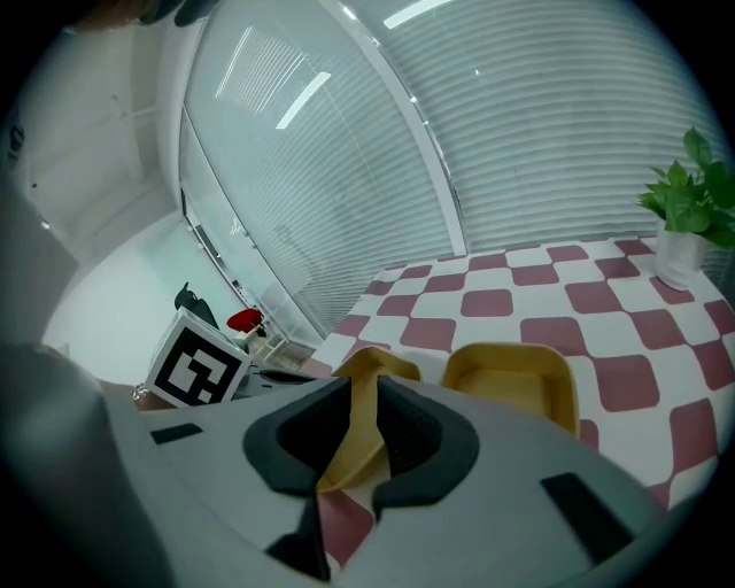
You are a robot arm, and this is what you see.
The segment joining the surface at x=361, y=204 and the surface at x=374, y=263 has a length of 208 millimetres.
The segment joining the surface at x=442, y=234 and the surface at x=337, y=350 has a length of 387 millimetres.
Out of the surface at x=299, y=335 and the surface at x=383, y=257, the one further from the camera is the surface at x=299, y=335.
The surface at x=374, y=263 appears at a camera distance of 617 millimetres.
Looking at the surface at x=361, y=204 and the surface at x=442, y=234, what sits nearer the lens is the surface at x=442, y=234.
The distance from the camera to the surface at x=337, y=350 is 325 millimetres.
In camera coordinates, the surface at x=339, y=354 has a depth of 314 millimetres.
